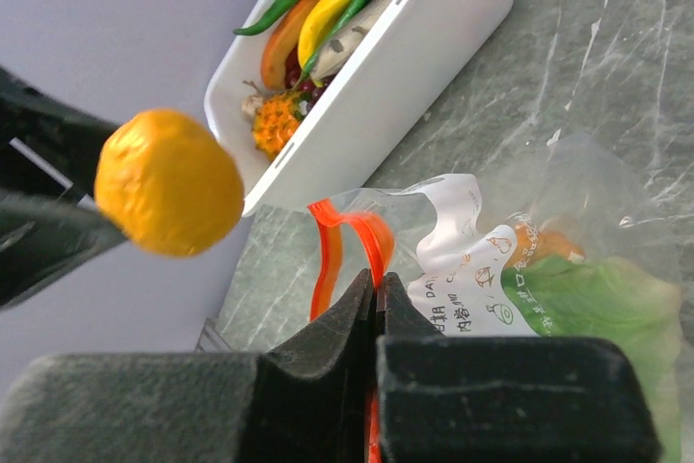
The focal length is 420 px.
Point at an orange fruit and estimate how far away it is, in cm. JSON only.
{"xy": [170, 192], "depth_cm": 16.0}
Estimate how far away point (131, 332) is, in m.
0.692
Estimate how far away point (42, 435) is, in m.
0.031
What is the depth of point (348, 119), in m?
0.457
